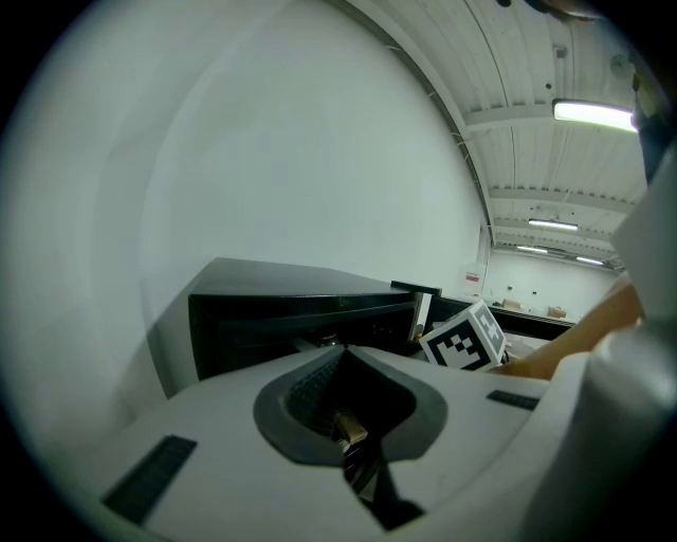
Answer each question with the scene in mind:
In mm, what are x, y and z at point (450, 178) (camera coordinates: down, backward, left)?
(-898, -1271, -1067)

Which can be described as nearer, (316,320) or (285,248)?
(316,320)

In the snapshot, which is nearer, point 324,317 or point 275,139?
point 324,317

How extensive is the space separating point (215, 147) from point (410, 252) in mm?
1027

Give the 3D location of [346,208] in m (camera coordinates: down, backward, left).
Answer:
(-0.237, -0.593, -0.018)

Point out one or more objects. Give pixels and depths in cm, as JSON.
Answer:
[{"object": "fridge", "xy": [295, 307], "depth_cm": 14.3}]

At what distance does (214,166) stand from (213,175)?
0.079 feet

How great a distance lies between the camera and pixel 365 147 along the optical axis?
0.60 meters

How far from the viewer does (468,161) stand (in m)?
1.68

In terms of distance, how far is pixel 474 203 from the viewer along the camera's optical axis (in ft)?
6.84

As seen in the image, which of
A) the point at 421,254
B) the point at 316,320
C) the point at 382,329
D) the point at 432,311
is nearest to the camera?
the point at 316,320

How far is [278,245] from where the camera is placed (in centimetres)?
46.1

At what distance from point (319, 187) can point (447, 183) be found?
4.618 feet

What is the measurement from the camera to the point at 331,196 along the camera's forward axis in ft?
1.79

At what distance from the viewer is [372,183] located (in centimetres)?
65.6

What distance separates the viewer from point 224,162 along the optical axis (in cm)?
32.0

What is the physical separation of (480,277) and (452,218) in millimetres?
1167

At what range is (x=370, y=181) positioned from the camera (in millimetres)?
647
